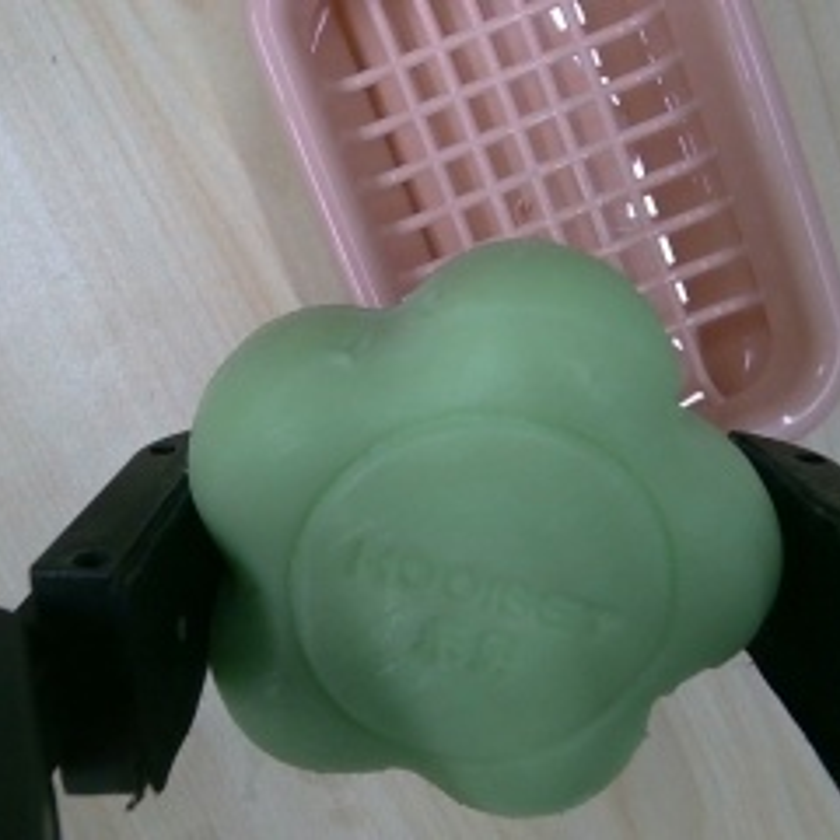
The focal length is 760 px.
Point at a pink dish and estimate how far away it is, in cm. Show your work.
Pixel: (568, 180)
Edges: (327, 218), (817, 218)
Apparent span = 817 − 327 = 490 px
True span ≈ 8.8 cm
Distance from the camera = focal length × true span / apparent span = 760 × 8.8 / 490 = 13.6 cm
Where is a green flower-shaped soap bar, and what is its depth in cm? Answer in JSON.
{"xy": [481, 565], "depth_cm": 7.0}
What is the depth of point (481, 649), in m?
0.07
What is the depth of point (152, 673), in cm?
6.9
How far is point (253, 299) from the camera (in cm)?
16.9
